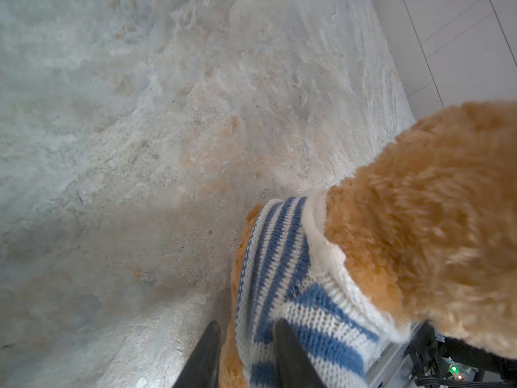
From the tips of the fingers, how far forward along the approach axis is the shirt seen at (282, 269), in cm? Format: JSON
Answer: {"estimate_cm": 2.1}
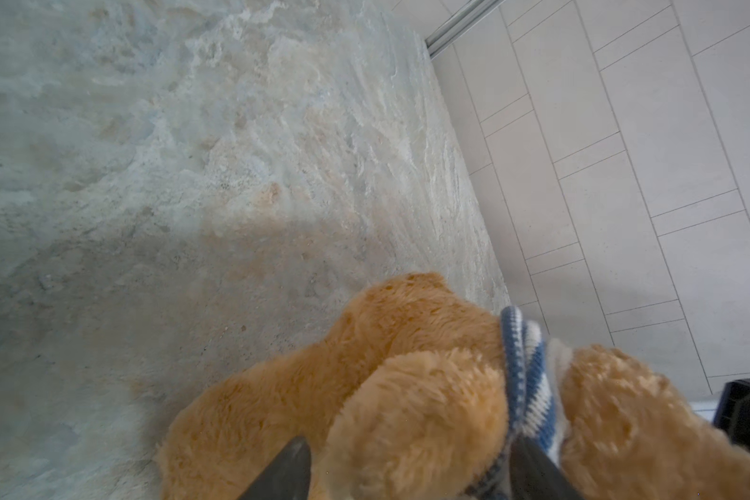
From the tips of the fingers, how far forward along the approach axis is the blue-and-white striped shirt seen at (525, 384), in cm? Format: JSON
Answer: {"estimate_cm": 2.4}
